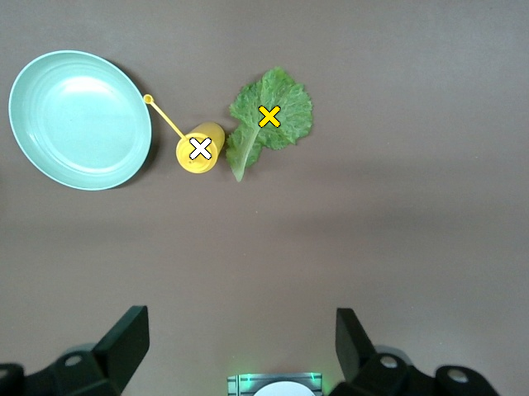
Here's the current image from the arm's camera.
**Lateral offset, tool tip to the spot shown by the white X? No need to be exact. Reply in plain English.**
With respect to the gripper tips, the lateral displacement of the spot shown by the white X is 6 cm to the left.

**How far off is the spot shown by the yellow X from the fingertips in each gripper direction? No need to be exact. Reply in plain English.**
In the end effector's own frame, reaching the spot shown by the yellow X takes a move of 2 cm to the right, 15 cm up and 33 cm forward.

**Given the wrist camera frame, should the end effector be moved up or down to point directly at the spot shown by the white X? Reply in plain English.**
To aim directly at the spot shown by the white X, the end effector must shift, in its own camera frame, up.

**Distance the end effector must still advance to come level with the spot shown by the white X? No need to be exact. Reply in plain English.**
To be level with the spot shown by the white X, the gripper must still advance 21 cm.

